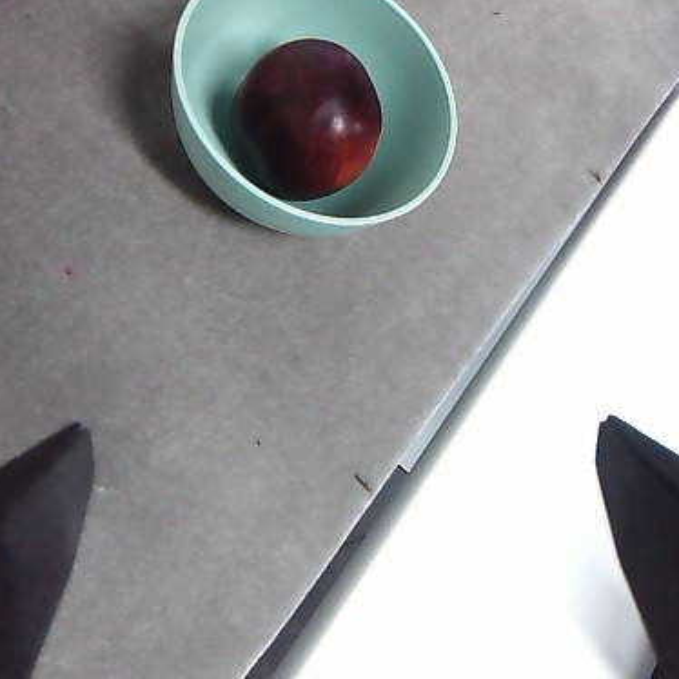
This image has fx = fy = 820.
Q1. What's bigger in reality, the teal bowl at pixel (255, 6) or the plum?
a: the plum
b: the teal bowl
A1. b

Q2. Should the teal bowl at pixel (255, 6) go down or up in the frame in order to reach the plum?
a: up
b: down
A2. b

